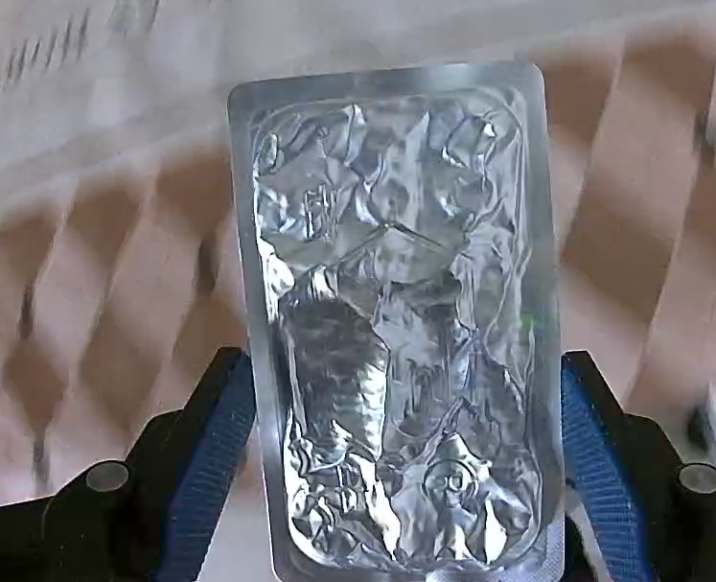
The camera depth at the crumpled foil pack at (401, 325) is 12.1cm.
The spot at pixel (249, 10) appears at a camera distance of 30.0cm.
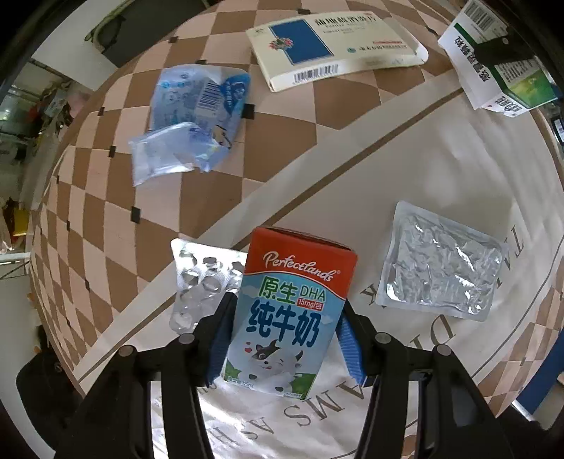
The camera depth at the spot at pixel (248, 349) is 10.2cm.
The spot at pixel (436, 130) appears at a camera distance of 20.4cm.
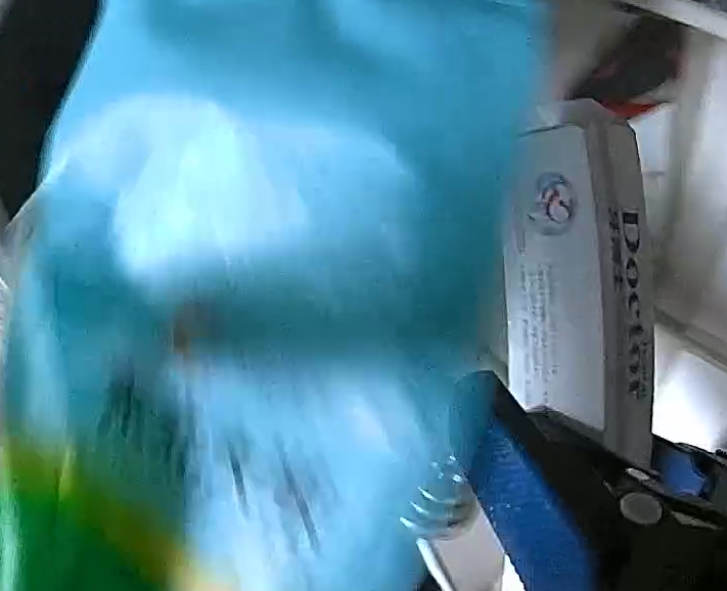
The camera depth at the spot at pixel (674, 172) is 83.3cm.
The spot at pixel (670, 198) appears at a camera distance of 84.2cm.
